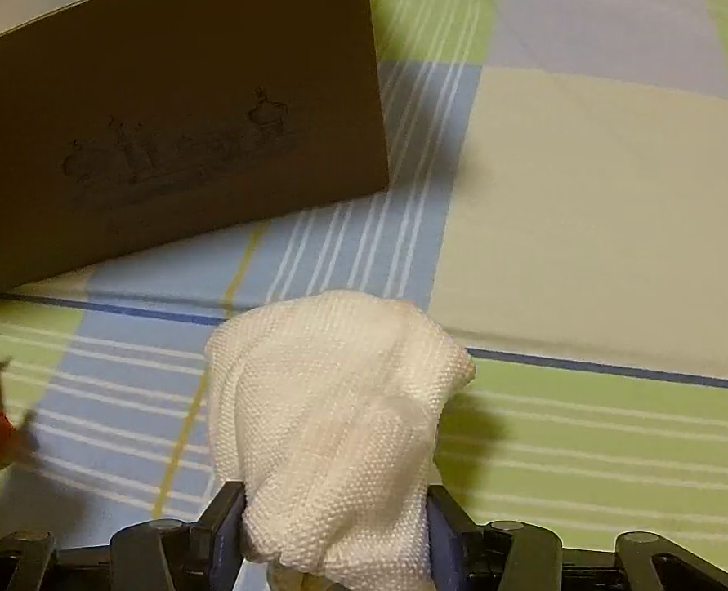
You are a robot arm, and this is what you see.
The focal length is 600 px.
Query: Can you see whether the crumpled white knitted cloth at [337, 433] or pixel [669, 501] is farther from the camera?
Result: Pixel [669, 501].
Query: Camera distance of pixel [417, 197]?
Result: About 25.6 centimetres.
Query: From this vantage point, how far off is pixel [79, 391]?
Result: About 22.1 centimetres.
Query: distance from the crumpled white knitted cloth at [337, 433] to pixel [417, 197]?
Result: About 15.3 centimetres.
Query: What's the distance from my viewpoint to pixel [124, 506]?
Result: About 19.0 centimetres.
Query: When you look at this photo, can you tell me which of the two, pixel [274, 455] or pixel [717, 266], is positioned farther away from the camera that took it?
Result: Pixel [717, 266].
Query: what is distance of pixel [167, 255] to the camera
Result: About 25.3 centimetres.
